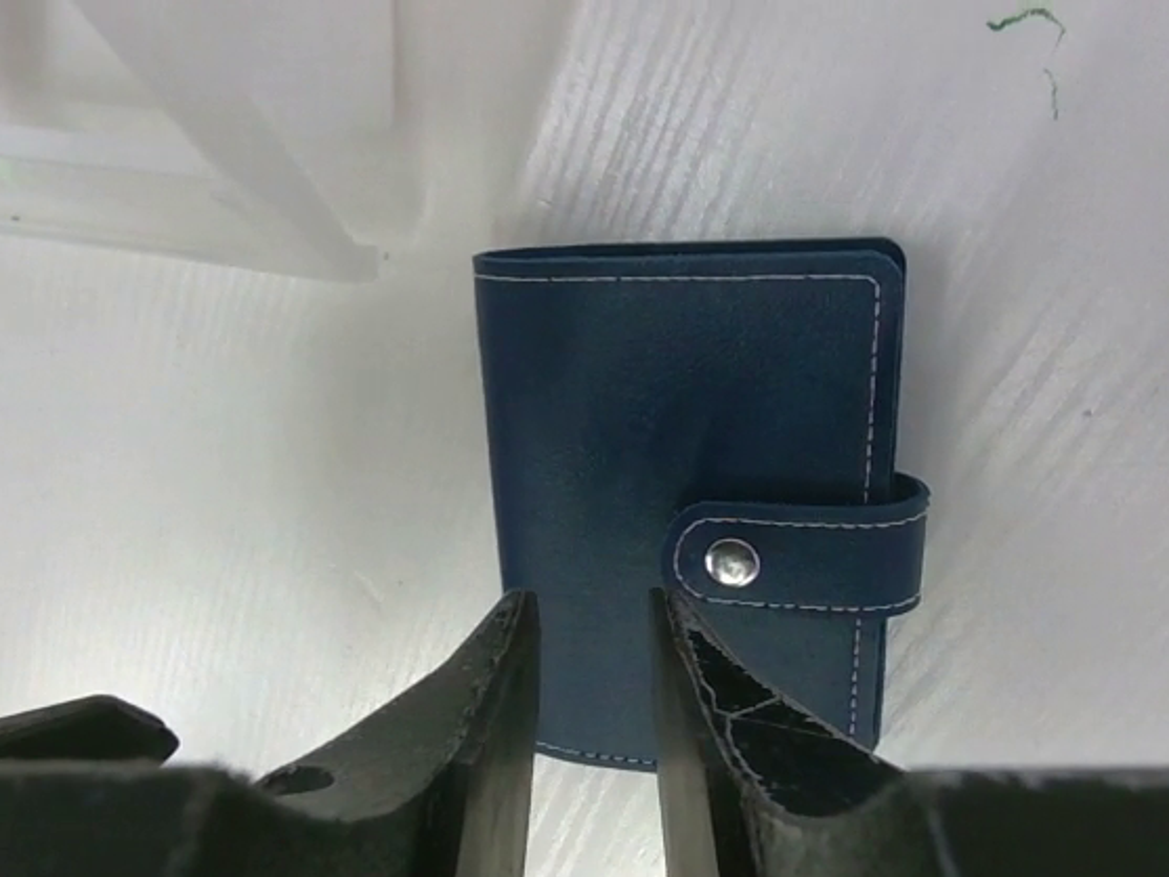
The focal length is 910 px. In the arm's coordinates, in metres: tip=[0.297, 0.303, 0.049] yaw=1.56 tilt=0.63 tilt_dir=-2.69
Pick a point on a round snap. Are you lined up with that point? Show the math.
Round snap: pixel (731, 561)
Going straight down, the gripper lands at: (629, 559)
Error right in the image ≈ 0.020 m
Error up in the image ≈ 0.004 m
Image right, in the arm's axes = (cos(yaw), sin(yaw)) = (cos(1.56), sin(1.56)) = (0.011, 1.000)
Image up, in the arm's axes = (-sin(yaw), cos(yaw)) = (-1.000, 0.011)
Move = error right × image right + error up × image up = 0.020 × (0.011, 1.000) + 0.004 × (-1.000, 0.011) = (-0.004, 0.020) m
New position = tip + move = (0.297, 0.303) + (-0.004, 0.020) = (0.293, 0.323) m
Distance to move = √((-0.004)² + 0.020²) = 0.02040 m
Lined up (within 0.02 m)? 0.02040 ≥ 0.02, so no
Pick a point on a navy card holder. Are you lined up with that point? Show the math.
Navy card holder: pixel (687, 361)
Going straight down, the gripper lands at: (629, 559)
Error right in the image ≈ 0.011 m
Error up in the image ≈ 0.038 m
Image right, in the arm's axes = (cos(yaw), sin(yaw)) = (cos(1.56), sin(1.56)) = (0.011, 1.000)
Image up, in the arm's axes = (-sin(yaw), cos(yaw)) = (-1.000, 0.011)
Move = error right × image right + error up × image up = 0.011 × (0.011, 1.000) + 0.038 × (-1.000, 0.011) = (-0.038, 0.011) m
New position = tip + move = (0.297, 0.303) + (-0.038, 0.011) = (0.259, 0.314) m
Distance to move = √((-0.038)² + 0.011²) = 0.040 m
Lined up (within 0.02 m)? 0.040 ≥ 0.02, so no
